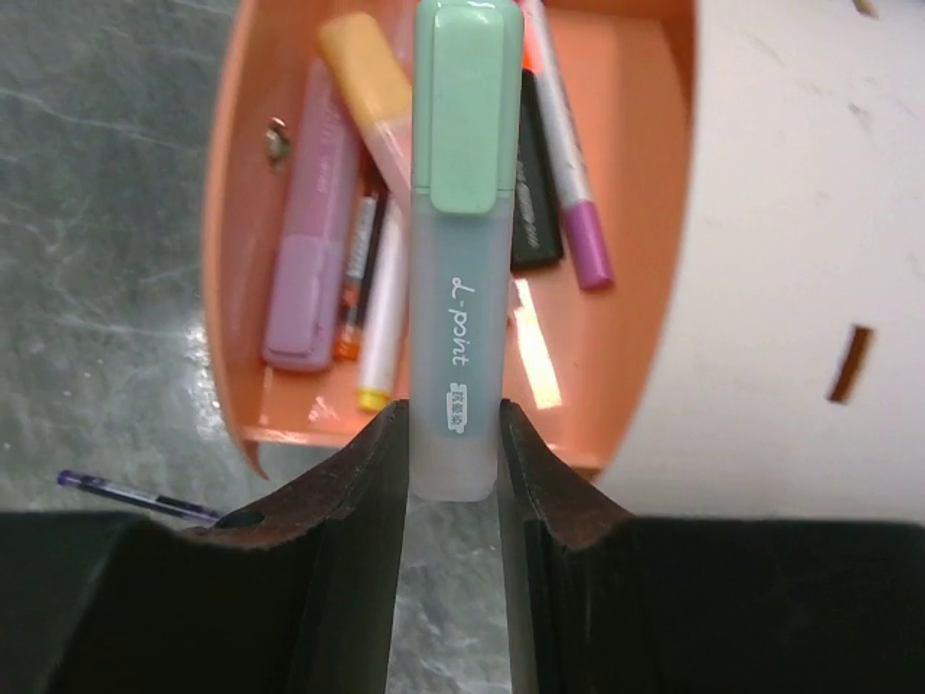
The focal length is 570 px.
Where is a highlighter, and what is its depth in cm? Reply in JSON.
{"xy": [467, 42], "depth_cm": 11.4}
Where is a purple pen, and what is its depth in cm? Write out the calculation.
Position in the image: (325, 158)
Endpoints: (295, 368), (335, 86)
Apparent size = sqrt((335 - 295)**2 + (368 - 86)**2) = 285 px
Physical size ~ 10.2 cm
Distance from the camera = focal length * physical size / apparent size = 570 * 10.2 / 285 = 20.4 cm
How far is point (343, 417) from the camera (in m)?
0.194
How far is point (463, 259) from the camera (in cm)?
12.7
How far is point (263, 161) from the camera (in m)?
0.174
